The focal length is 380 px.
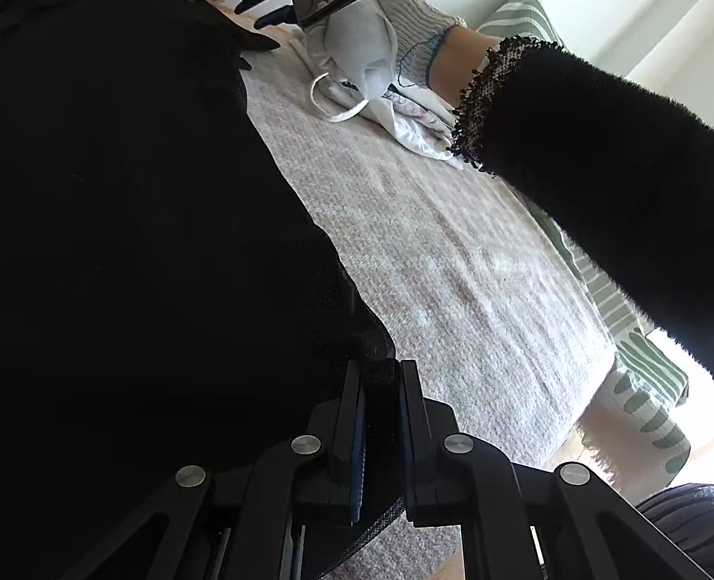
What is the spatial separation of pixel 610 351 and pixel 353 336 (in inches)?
19.54

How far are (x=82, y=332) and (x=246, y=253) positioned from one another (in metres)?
0.07

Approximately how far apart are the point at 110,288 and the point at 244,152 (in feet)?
0.35

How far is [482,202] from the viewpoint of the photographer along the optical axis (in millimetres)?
450

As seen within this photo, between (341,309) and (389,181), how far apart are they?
191 millimetres

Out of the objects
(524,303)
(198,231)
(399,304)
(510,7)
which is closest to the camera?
(198,231)

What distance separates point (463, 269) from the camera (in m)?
0.28

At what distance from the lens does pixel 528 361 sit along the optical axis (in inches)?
10.36

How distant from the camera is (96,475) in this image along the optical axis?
0.07 meters

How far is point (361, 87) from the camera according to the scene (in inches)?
9.45

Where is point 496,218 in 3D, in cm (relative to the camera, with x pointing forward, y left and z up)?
(44.4, -17.4, 8.9)

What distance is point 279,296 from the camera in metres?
0.14

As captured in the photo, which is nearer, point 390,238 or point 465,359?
point 465,359

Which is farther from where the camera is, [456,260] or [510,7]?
[510,7]

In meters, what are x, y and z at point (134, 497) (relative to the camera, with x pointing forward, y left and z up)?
(0.076, 0.060, -0.055)

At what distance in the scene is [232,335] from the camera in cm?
12.1

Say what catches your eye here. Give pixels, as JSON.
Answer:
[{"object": "black mesh garment", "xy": [82, 233]}]

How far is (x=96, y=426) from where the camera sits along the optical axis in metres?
0.08
